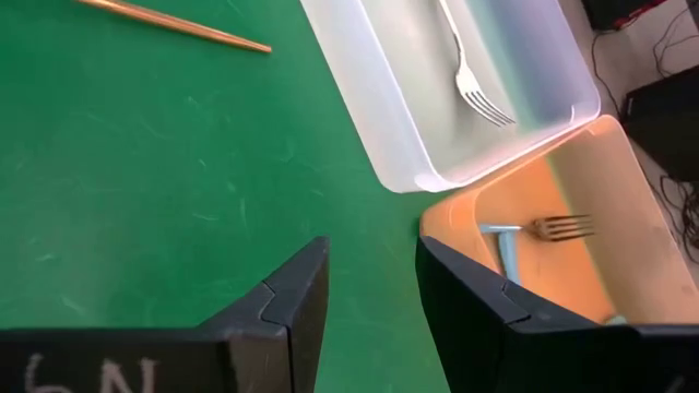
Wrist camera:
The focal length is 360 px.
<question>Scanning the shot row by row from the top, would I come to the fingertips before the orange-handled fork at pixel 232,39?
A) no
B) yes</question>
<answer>A)</answer>
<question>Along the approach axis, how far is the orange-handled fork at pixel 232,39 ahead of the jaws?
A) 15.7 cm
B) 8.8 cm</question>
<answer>A)</answer>
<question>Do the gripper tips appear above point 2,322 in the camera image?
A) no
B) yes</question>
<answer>B)</answer>
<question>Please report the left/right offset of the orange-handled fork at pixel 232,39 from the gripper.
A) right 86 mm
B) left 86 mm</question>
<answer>B)</answer>
